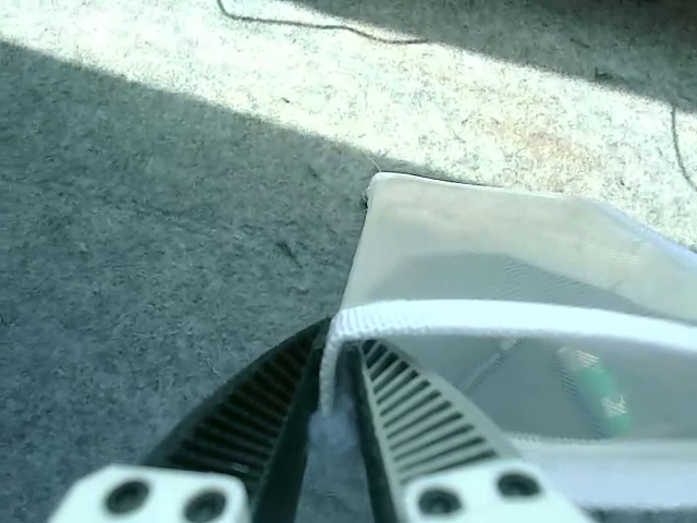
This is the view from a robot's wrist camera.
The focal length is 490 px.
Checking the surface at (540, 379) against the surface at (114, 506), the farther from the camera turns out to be the surface at (540, 379).
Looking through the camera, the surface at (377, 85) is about 321mm away.
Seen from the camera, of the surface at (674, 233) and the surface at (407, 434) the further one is the surface at (674, 233).
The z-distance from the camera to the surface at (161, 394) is 280mm.
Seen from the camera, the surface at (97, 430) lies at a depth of 275mm.
